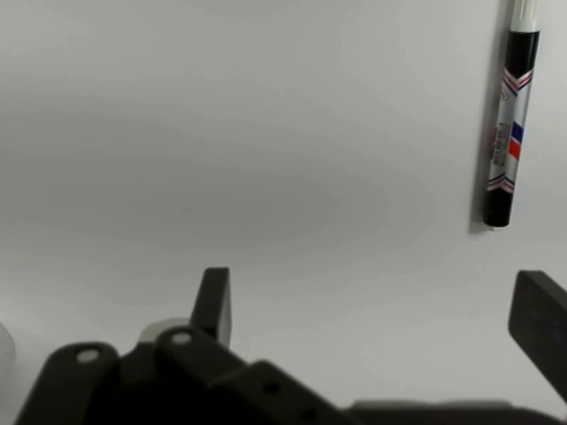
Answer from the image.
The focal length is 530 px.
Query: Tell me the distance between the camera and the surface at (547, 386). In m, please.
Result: 0.413
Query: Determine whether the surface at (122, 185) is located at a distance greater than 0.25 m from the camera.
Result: Yes.
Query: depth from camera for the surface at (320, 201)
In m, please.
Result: 0.330
